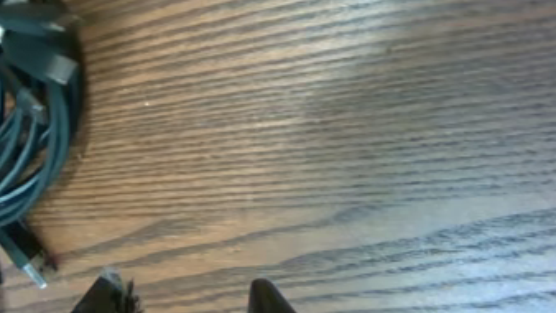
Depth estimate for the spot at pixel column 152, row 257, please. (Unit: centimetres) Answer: 22
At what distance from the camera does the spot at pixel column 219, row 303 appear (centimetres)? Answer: 21
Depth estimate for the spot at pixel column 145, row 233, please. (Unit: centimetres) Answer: 21
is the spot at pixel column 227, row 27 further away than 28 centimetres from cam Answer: No.
